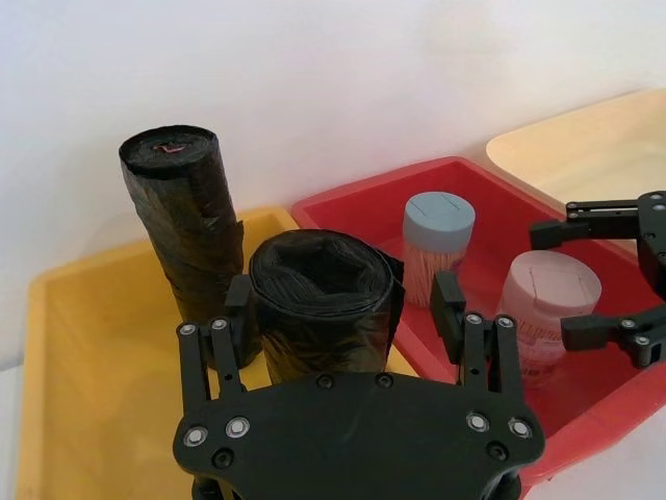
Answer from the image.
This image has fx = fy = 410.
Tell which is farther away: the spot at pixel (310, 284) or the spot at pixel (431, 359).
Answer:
The spot at pixel (431, 359) sits farther back.
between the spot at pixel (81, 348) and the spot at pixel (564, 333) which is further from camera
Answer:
I think the spot at pixel (81, 348).
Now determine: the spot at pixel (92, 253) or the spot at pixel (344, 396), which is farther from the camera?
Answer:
The spot at pixel (92, 253) lies farther out.
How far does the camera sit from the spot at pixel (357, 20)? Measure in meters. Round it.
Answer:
The spot at pixel (357, 20) sits about 0.29m away.
